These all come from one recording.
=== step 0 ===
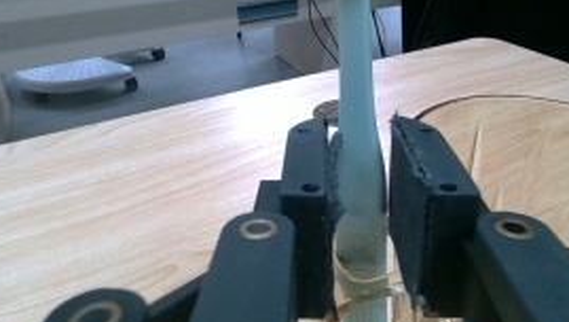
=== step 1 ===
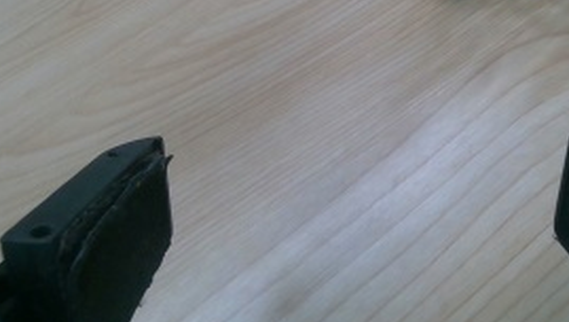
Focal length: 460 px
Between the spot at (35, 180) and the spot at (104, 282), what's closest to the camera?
the spot at (104, 282)
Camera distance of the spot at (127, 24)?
8.7 inches
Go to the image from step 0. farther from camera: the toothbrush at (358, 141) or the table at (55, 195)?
the table
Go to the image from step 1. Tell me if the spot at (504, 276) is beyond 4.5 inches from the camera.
yes
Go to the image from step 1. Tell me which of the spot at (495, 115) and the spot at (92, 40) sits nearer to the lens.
the spot at (495, 115)
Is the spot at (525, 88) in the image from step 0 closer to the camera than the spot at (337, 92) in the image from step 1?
no
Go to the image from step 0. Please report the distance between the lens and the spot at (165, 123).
14.7 inches
